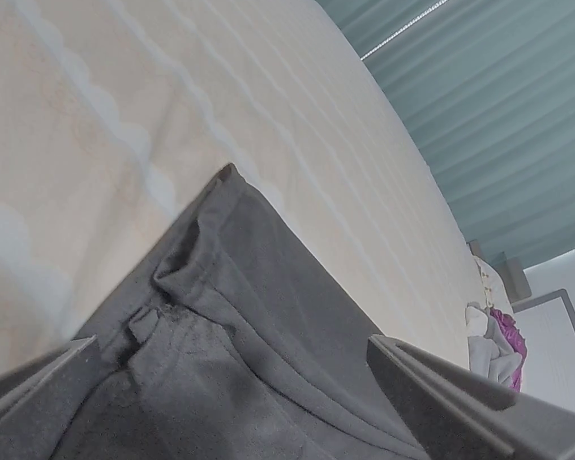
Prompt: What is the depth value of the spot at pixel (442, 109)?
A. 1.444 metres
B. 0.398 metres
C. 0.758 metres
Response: A

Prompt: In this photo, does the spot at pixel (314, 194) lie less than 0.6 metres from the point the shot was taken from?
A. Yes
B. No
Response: A

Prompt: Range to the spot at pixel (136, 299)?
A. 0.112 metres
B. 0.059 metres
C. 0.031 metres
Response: A

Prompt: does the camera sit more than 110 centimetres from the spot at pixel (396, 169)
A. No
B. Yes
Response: A

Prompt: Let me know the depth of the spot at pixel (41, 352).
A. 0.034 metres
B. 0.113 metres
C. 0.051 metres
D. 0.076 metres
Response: D

